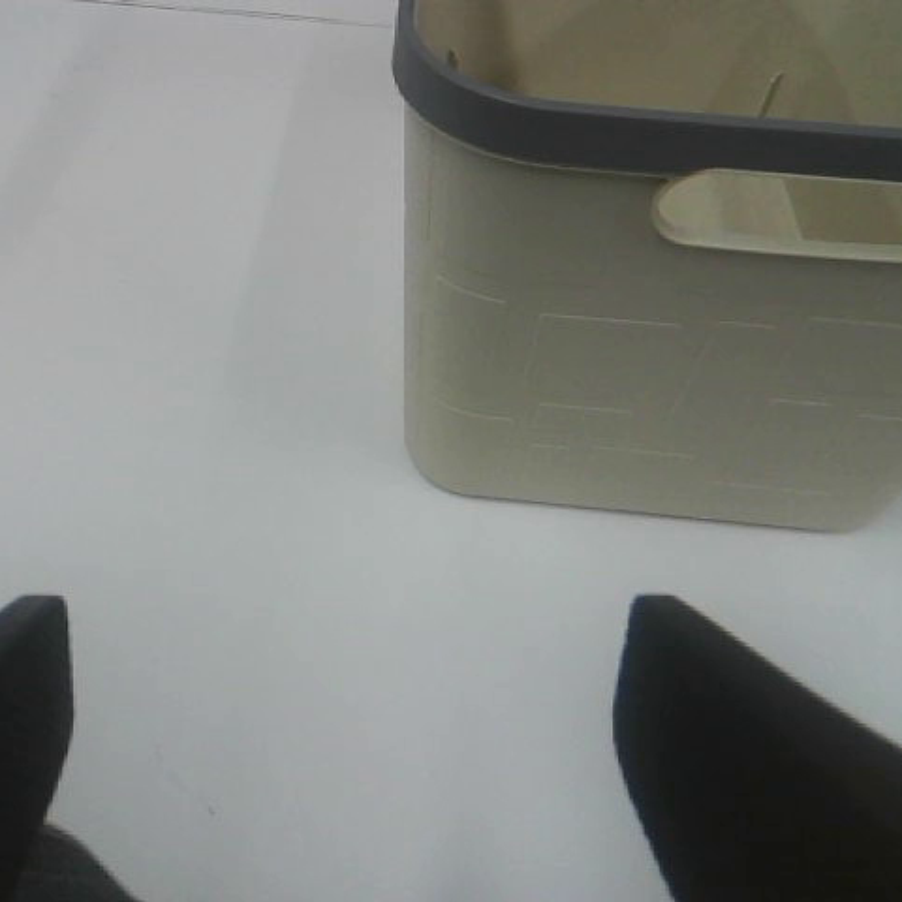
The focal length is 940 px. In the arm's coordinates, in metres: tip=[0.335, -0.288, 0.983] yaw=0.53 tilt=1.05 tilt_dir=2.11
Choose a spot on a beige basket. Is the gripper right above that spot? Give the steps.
Beige basket: at (626, 395)
Where the gripper would land: below the picture
Gap right in the picture ≈ 0.104 m
Gap up in the picture ≈ 0.168 m
Picture right, in the arm's axes = (cos(yaw), sin(yaw)) = (cos(0.53), sin(0.53)) = (0.863, 0.506)
Picture up, in the arm's axes = (-sin(yaw), cos(yaw)) = (-0.506, 0.863)
Move = gap right × picture right + gap up × picture up = 0.104 × (0.863, 0.506) + 0.168 × (-0.506, 0.863) = (0.005, 0.198) m
Target = tip + move = (0.335, -0.288) + (0.005, 0.198) = (0.340, -0.090) m
Distance to move = √(0.005² + 0.198²) = 0.198 m
Lined up (within 0.02 m)? 0.198 ≥ 0.02, so no
